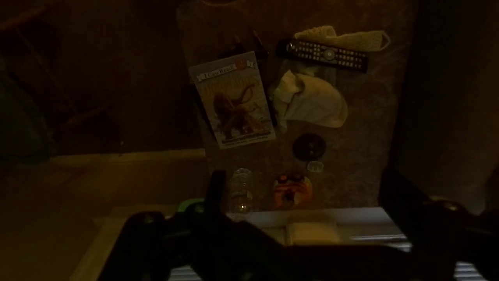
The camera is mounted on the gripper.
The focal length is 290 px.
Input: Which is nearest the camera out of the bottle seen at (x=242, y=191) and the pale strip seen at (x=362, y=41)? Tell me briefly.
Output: Should be the pale strip.
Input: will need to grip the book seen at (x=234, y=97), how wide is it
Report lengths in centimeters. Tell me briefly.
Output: Around 16.2 cm across.
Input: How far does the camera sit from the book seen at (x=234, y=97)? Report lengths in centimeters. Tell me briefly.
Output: Roughly 67.9 cm from the viewpoint.
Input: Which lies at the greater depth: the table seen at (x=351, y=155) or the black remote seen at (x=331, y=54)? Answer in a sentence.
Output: The table is farther.
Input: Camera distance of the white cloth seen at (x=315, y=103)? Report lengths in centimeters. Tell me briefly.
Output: About 68.8 cm.
